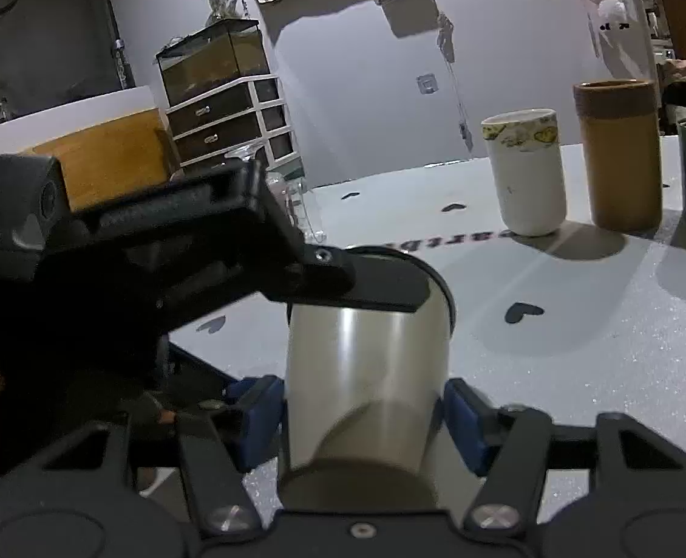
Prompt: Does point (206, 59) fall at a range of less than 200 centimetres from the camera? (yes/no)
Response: Yes

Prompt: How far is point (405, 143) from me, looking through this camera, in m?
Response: About 1.341 metres.

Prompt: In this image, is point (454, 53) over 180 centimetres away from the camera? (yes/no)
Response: No

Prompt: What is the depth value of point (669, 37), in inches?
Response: Depth: 90.4 inches.

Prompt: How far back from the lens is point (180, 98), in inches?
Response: It's roughly 52.1 inches from the lens.

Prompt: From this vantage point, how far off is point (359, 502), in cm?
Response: About 11.3 centimetres from the camera.

